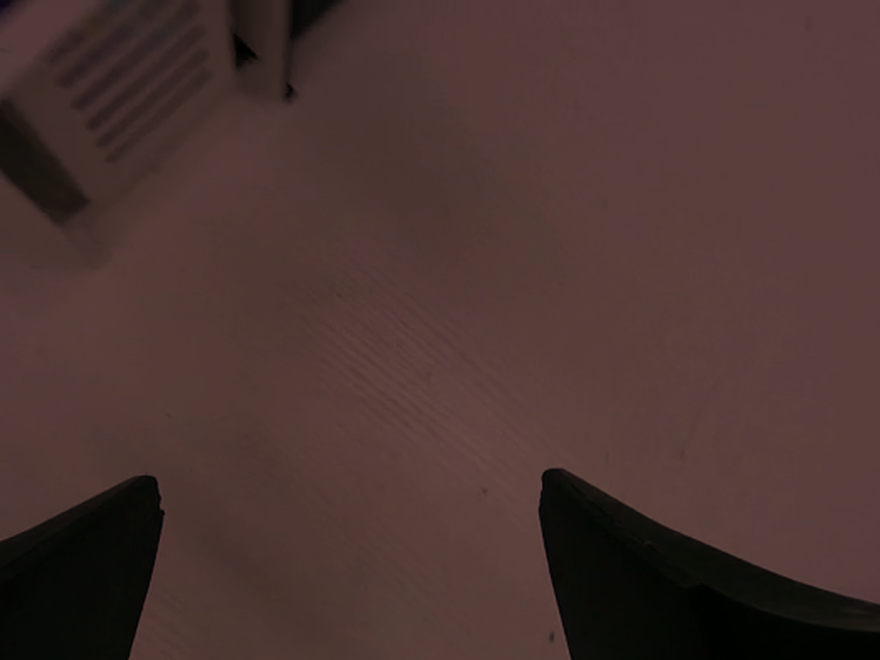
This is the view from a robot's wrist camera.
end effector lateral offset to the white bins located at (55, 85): Left by 0.079 metres
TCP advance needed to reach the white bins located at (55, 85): 0.096 metres
